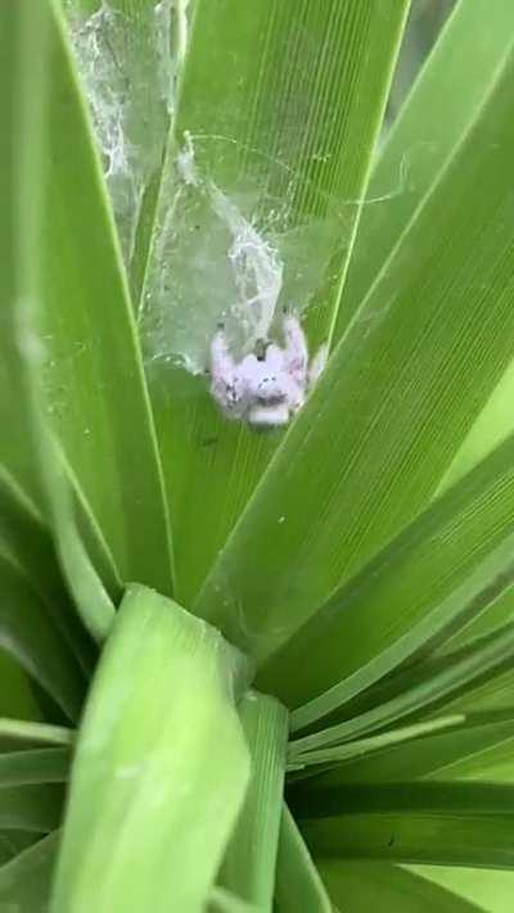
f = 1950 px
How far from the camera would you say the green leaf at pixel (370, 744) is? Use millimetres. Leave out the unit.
234
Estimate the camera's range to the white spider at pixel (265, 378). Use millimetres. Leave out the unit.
293
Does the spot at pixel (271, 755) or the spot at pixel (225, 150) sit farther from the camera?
spot at pixel (225, 150)
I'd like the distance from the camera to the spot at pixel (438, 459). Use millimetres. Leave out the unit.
271
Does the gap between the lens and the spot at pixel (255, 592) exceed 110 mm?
Yep
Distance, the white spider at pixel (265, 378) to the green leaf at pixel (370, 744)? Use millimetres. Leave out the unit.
76
